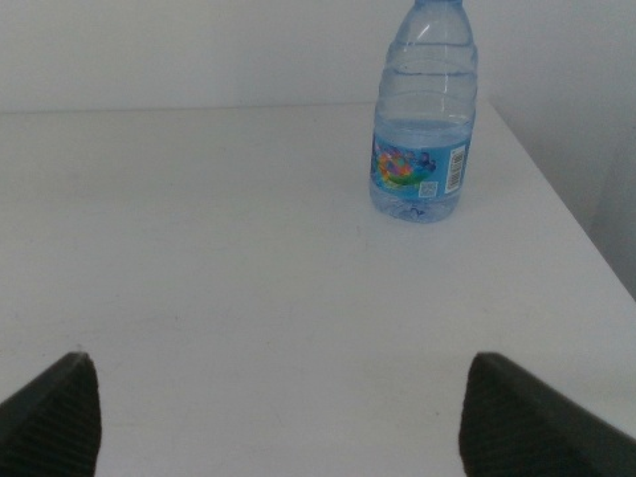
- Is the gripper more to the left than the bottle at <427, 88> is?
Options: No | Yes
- Yes
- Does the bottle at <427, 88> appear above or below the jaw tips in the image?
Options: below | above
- above
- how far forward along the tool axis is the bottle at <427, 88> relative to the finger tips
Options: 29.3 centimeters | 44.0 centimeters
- 29.3 centimeters
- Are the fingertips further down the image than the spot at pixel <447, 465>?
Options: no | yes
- no
